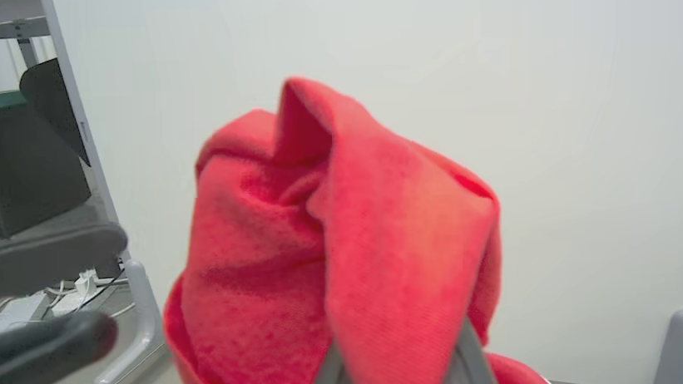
does the spot at pixel [580, 289] sit further than 270 mm away from the lens
[A] Yes
[B] No
A

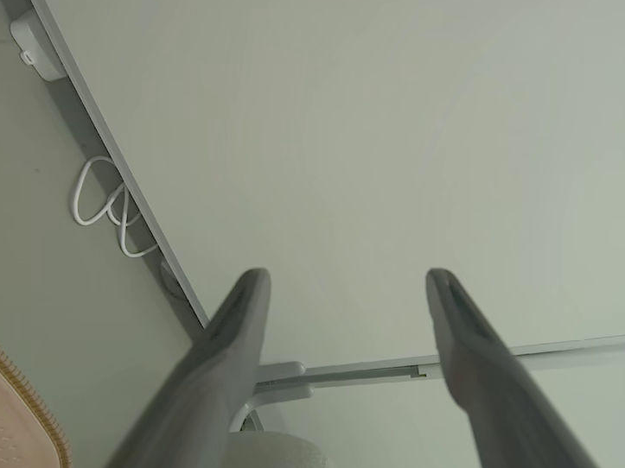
does the spot at pixel [489, 300] sit further than 300 mm away from the lens
[A] Yes
[B] No
A

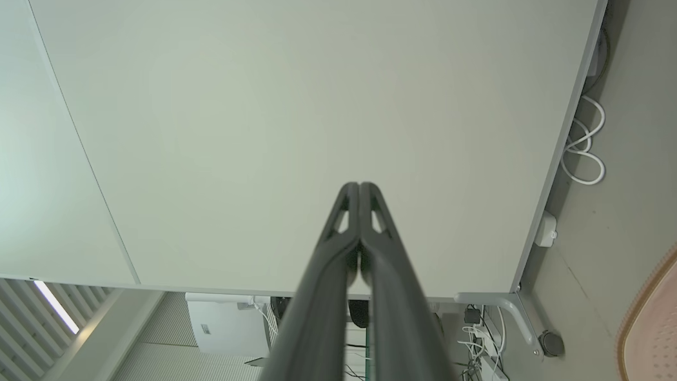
does the spot at pixel [173, 230] sit further than 500 mm away from the lens
[A] Yes
[B] No
A

